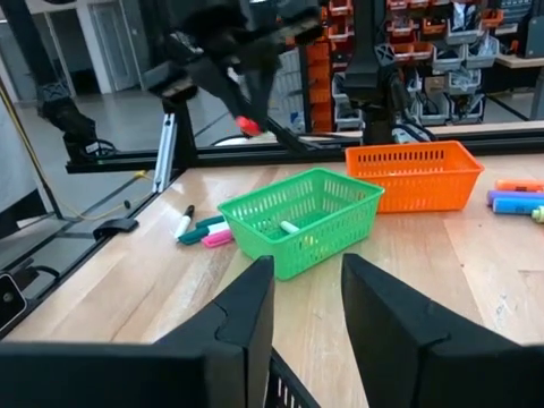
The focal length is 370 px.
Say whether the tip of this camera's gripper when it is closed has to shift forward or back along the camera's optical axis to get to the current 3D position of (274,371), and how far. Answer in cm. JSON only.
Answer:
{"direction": "forward", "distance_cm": 10.8}

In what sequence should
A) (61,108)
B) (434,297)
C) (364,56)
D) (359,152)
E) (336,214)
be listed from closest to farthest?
(434,297), (336,214), (359,152), (364,56), (61,108)

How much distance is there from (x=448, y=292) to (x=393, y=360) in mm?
286

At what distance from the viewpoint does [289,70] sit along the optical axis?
2.509m

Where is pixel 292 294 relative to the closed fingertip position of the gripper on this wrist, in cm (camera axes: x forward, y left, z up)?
(23.7, -1.0, -6.6)

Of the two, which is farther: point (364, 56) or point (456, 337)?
point (364, 56)

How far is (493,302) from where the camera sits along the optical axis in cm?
30.5

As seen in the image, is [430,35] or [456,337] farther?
[430,35]

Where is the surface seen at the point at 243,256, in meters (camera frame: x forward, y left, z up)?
(0.414, 0.033, -0.059)

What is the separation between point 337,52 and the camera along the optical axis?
217.9 centimetres

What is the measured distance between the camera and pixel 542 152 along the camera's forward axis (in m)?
0.570

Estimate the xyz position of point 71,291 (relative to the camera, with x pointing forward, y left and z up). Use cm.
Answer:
(39.5, 21.7, -9.5)

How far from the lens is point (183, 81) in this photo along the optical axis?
36.5 centimetres

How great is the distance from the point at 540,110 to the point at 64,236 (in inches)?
119.72

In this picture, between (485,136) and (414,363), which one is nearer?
(414,363)

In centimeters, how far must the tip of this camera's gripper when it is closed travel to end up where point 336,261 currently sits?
28.3

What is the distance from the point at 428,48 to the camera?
75.02 inches

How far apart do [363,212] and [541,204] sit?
20.1cm

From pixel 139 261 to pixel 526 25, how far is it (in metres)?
2.225

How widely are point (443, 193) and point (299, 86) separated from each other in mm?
2233

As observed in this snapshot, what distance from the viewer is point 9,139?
7.128ft

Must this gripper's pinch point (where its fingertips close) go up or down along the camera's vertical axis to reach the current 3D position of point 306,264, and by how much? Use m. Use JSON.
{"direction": "down", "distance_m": 0.042}

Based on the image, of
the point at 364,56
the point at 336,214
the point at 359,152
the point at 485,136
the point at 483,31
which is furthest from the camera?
the point at 483,31

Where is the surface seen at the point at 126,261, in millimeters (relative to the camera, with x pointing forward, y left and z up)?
(439, 175, -69)

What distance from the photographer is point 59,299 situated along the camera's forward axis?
0.384 m

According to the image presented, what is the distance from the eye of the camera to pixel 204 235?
454 millimetres

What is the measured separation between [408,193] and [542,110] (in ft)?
7.988
